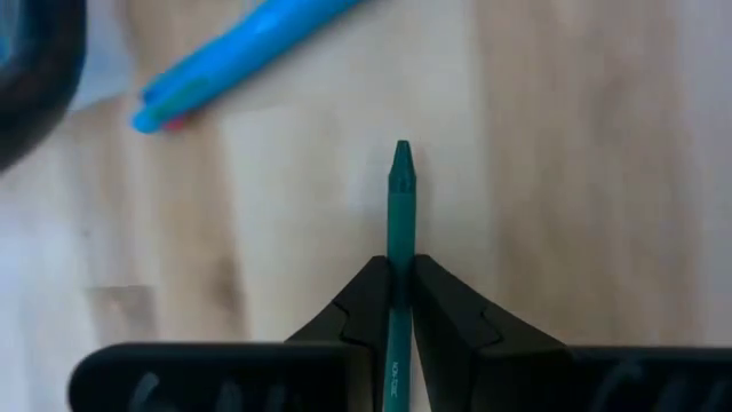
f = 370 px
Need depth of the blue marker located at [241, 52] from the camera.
113 mm
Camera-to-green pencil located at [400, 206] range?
102 mm
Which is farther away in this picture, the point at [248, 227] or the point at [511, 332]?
the point at [248, 227]
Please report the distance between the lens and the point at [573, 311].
100 mm
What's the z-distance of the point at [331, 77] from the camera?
117 mm
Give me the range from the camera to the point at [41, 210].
164 mm
